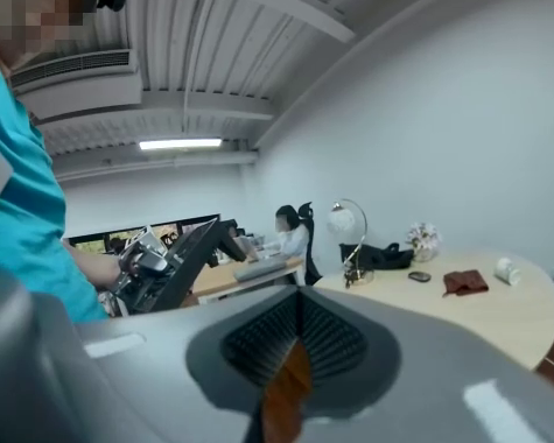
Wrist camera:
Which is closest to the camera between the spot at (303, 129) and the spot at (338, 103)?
The spot at (338, 103).
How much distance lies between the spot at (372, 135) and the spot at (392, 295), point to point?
1.41 meters.
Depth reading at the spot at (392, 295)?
0.55 meters.
